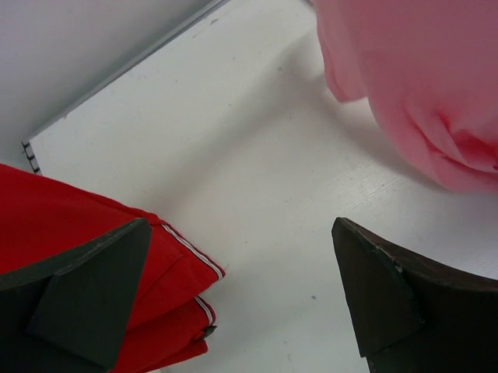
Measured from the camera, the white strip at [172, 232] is 44.8 centimeters away.
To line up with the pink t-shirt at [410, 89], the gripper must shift right.
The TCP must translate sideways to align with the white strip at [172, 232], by 11.0 centimeters to the left.
